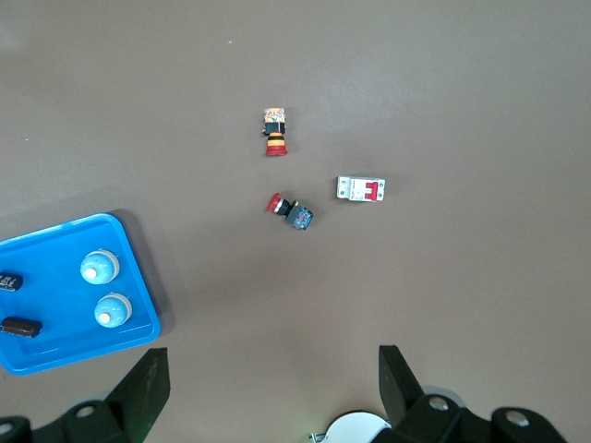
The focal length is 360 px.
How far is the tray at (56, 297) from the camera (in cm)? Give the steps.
Actual size ~ 26.7 cm
Opposite edges: (49, 227), (84, 359)
Size in the image = sqrt((84 - 49)**2 + (359 - 227)**2) = 137 px
Distance = focal length * actual size / size in the image = 360 * 26.7 / 137 = 70.2 cm
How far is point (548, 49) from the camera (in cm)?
59.5
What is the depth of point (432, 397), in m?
0.108
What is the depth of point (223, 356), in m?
0.721
